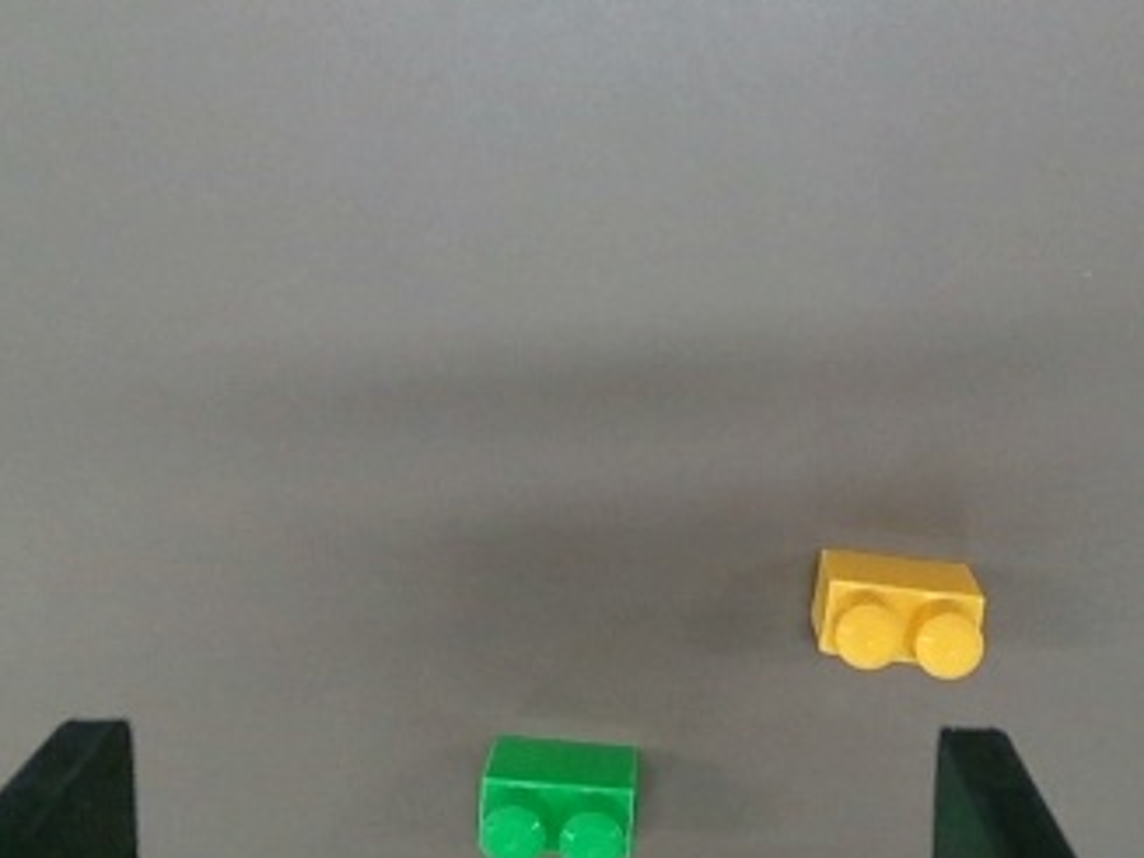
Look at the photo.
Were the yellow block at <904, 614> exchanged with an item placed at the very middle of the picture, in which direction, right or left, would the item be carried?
right
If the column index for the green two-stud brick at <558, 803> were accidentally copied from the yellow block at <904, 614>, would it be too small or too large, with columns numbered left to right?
too large
